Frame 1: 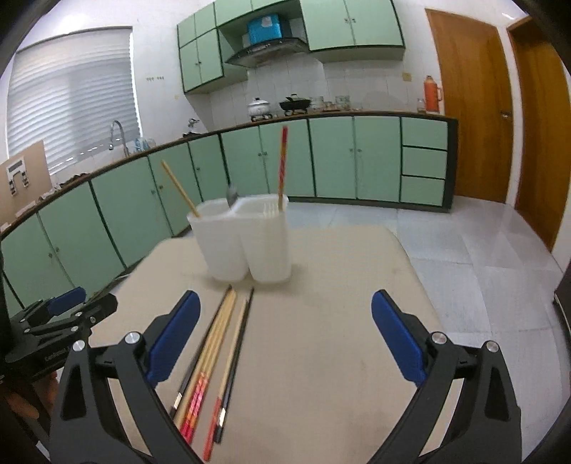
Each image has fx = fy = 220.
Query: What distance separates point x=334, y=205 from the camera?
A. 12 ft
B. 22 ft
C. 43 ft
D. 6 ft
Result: D
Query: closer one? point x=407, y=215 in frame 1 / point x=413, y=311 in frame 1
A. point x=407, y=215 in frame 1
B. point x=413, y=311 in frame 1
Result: B
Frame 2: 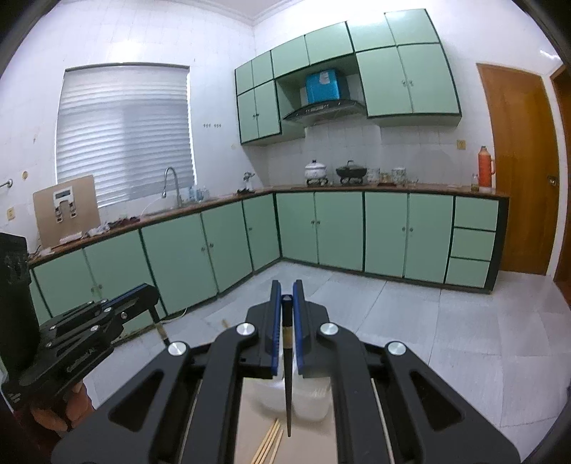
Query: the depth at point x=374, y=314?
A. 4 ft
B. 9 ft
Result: A
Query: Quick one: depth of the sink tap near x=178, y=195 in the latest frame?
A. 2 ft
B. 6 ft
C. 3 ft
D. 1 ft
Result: B
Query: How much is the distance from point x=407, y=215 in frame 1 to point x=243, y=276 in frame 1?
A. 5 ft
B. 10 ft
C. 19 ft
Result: A
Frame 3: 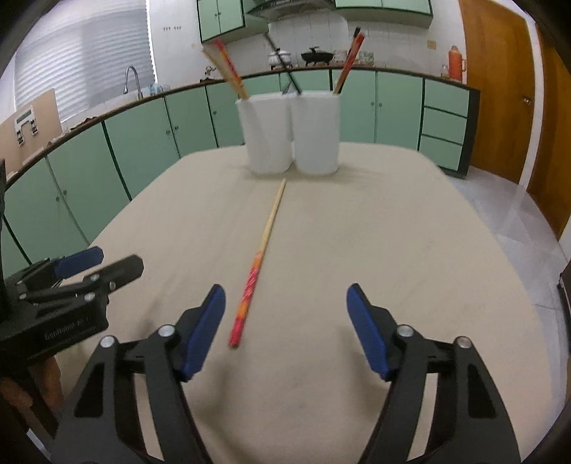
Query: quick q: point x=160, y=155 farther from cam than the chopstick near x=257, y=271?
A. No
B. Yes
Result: B
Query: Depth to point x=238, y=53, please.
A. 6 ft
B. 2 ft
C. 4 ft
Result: A
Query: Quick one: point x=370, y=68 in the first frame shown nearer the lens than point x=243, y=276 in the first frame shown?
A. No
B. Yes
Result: A
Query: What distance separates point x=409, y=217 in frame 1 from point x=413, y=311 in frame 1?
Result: 5 ft
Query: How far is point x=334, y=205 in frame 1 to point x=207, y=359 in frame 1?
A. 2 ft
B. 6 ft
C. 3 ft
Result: B
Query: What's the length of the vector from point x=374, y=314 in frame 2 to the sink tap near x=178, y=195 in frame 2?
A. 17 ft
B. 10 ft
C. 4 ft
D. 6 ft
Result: D
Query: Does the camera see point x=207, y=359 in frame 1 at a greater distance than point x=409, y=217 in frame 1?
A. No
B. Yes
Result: A
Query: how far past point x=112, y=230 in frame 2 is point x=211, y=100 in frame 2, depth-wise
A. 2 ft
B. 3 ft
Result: B
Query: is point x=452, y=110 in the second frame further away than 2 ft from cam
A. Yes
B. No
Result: A
